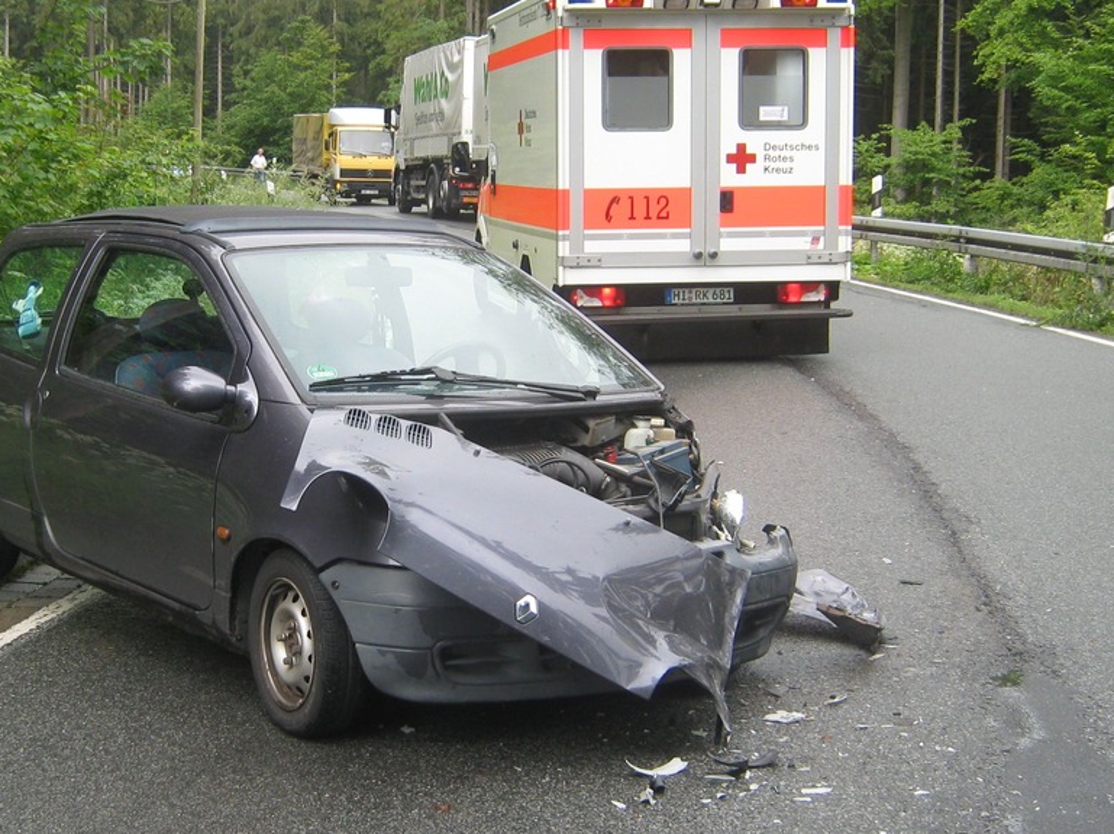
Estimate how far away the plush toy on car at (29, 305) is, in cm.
737.5
